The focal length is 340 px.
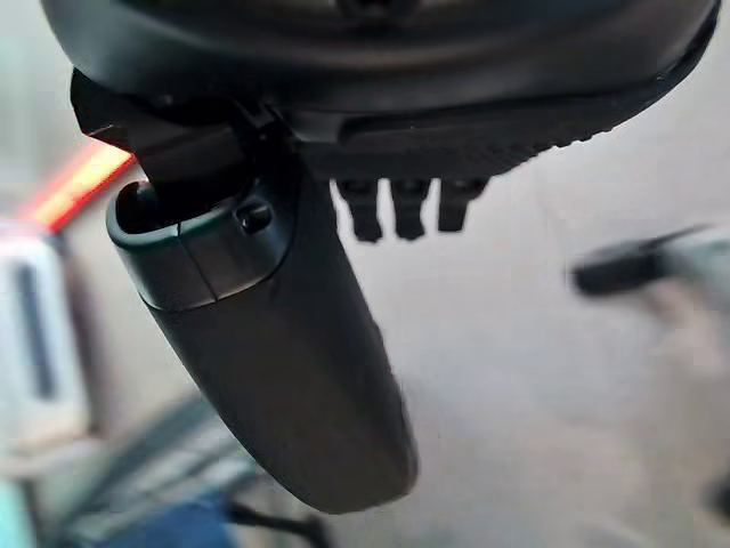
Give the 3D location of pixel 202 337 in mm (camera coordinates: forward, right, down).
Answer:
(64, -30, 10)

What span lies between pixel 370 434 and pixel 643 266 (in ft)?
1.835

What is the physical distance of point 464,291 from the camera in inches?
23.01

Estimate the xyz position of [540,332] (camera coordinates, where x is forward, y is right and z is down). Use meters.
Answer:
(0.538, 0.278, 0.077)

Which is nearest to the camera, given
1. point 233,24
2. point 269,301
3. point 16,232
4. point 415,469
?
point 233,24

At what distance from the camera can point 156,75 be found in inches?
1.89

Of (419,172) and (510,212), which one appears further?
(510,212)

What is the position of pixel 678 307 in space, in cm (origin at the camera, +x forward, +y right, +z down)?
(46.2, 42.7, 3.2)

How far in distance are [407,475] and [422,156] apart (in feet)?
0.273

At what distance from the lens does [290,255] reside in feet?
0.205

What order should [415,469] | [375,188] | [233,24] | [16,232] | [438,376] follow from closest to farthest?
[233,24] → [415,469] → [375,188] → [438,376] → [16,232]

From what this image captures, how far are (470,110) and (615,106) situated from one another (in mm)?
23

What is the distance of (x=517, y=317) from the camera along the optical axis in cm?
55.1

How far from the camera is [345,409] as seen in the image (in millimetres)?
79

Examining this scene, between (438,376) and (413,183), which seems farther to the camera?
(438,376)

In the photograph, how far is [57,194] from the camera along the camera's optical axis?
104.0 centimetres

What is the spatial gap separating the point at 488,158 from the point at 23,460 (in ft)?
4.493

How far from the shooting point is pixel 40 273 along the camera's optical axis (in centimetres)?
110.3

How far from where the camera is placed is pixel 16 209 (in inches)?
42.33

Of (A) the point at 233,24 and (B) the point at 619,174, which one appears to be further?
(B) the point at 619,174

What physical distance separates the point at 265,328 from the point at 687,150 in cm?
63.5

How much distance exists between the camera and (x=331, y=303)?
7.2cm
